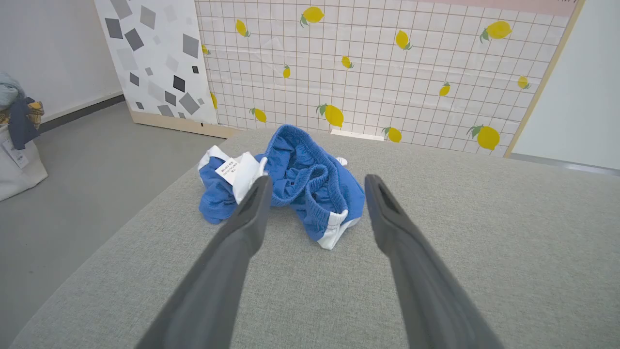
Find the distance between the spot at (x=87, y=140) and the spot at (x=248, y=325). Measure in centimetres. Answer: 155cm.
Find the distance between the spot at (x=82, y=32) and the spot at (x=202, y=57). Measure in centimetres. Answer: 94cm.
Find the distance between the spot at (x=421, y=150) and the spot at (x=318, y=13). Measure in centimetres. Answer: 64cm.
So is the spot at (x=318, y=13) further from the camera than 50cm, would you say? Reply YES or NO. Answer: YES.
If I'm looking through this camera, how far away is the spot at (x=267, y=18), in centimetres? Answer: 87cm.
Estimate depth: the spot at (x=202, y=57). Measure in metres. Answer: 1.02m.
